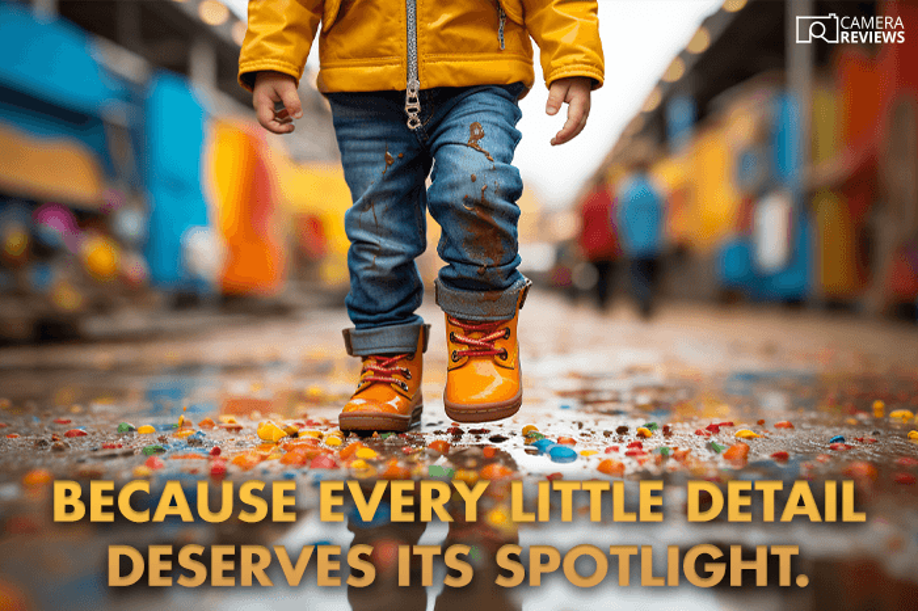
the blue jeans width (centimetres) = 20.0
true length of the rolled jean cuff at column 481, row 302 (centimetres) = 10.6
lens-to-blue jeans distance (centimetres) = 94.3
